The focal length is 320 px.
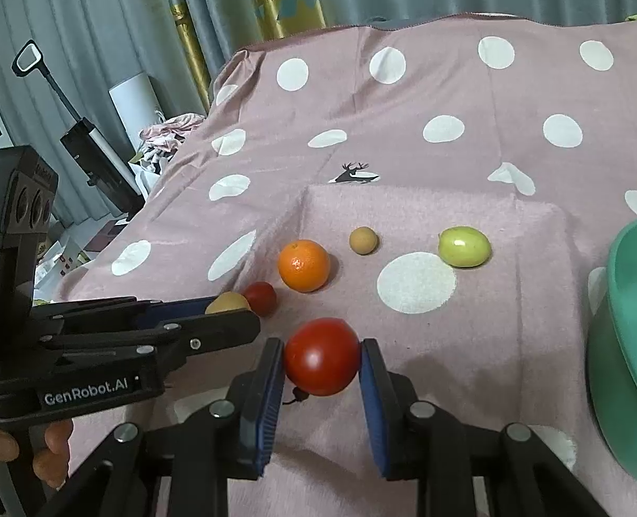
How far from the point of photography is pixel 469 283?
0.248 metres

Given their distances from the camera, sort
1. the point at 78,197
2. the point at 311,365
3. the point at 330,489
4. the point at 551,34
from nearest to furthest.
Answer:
1. the point at 311,365
2. the point at 330,489
3. the point at 551,34
4. the point at 78,197

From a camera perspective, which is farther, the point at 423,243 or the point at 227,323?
the point at 423,243

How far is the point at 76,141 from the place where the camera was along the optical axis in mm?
989

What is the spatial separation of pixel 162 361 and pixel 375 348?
81mm

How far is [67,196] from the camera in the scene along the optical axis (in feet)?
5.542

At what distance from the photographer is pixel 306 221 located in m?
0.347

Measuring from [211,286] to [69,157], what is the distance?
1.945 m

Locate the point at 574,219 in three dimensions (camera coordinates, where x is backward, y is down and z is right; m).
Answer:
(-0.253, -0.042, 0.262)

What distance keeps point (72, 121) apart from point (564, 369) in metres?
2.032

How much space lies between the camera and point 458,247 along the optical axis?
25.0cm

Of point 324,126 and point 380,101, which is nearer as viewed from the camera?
point 380,101

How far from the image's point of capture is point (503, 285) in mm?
230

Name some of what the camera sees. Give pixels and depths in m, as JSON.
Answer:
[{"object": "large red tomato", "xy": [322, 363], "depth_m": 0.103}]

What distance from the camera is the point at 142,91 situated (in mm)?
935

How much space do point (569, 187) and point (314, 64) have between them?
0.491m

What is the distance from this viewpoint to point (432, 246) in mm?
292

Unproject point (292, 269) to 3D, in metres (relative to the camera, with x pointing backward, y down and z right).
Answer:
(-0.272, 0.009, -0.022)
